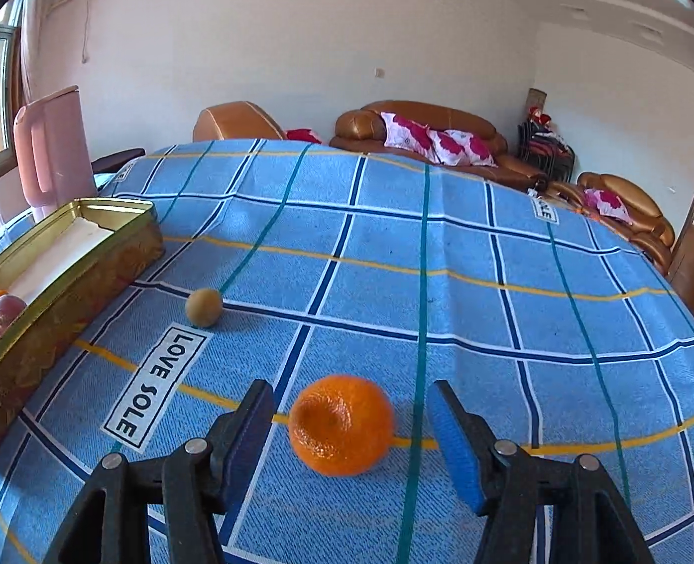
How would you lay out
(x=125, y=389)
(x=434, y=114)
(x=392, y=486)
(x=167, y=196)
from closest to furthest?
(x=392, y=486) < (x=125, y=389) < (x=167, y=196) < (x=434, y=114)

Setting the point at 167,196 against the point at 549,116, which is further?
the point at 549,116

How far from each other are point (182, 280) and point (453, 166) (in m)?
2.43

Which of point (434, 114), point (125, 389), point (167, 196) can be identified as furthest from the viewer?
point (434, 114)

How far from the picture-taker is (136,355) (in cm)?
16.5

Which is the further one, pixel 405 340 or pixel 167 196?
pixel 167 196

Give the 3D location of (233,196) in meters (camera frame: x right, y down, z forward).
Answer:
(-0.133, -0.103, 0.336)

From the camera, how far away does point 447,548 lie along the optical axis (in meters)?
0.09

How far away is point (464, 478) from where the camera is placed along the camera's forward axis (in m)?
0.06

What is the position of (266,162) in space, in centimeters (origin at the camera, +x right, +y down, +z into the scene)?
(-10.2, -15.3, 36.0)

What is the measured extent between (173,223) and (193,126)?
7.395 feet

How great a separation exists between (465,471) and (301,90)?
2.73m

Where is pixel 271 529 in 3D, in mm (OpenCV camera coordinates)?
(-34, 107, 98)

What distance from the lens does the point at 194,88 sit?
70.61 inches

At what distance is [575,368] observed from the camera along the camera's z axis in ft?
0.59

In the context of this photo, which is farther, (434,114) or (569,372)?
(434,114)

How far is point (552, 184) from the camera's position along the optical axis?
8.539ft

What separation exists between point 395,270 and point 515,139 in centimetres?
432.2

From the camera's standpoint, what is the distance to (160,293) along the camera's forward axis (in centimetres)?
21.7

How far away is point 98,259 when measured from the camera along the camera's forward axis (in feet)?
0.60

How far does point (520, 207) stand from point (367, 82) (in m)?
2.68

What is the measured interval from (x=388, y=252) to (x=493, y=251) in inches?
4.27

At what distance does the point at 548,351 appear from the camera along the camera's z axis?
0.20m
